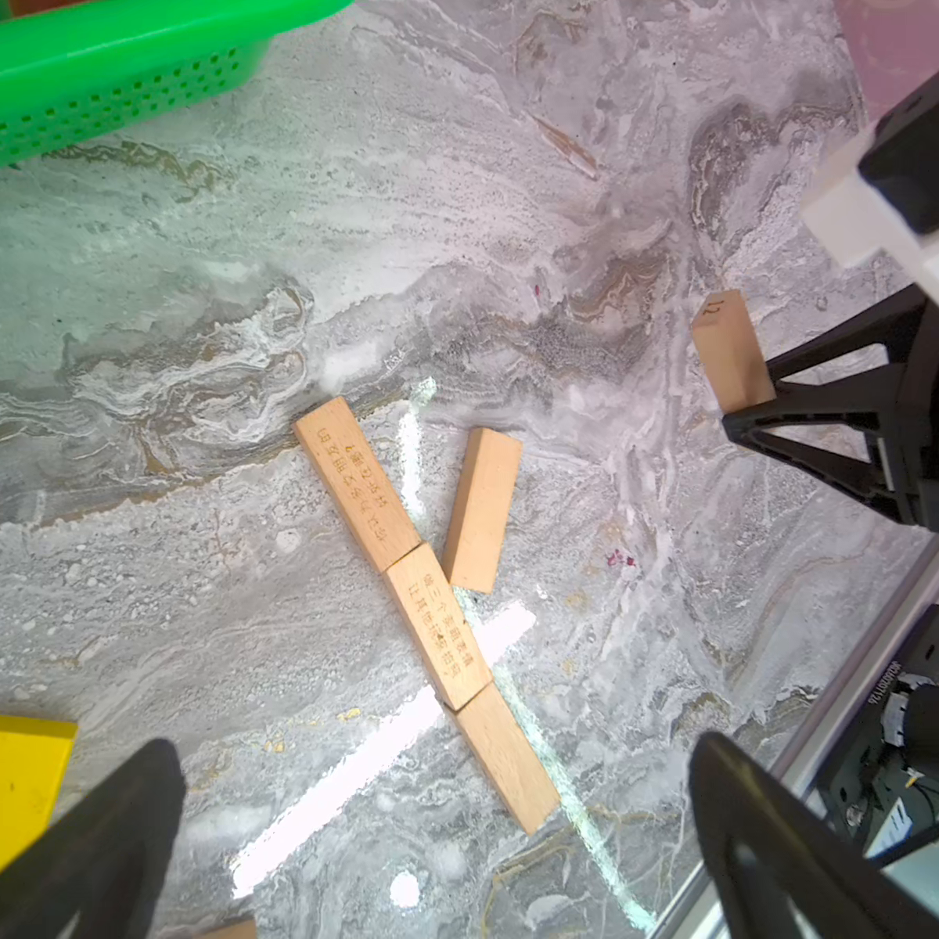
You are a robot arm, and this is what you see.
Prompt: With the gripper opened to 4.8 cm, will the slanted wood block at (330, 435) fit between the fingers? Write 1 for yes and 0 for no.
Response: 1

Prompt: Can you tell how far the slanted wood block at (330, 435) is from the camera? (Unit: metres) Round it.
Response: The slanted wood block at (330, 435) appears at a camera distance of 0.23 m.

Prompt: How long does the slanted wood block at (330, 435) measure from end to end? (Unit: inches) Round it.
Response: Taking its longest dimension, the slanted wood block at (330, 435) measures about 3 in.

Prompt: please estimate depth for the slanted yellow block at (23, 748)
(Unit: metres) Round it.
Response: The camera is separated from the slanted yellow block at (23, 748) by 0.18 m.

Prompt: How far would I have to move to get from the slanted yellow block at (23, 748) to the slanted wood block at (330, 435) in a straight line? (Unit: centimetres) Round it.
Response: The vector from the slanted yellow block at (23, 748) to the slanted wood block at (330, 435) has a length of 15 cm.

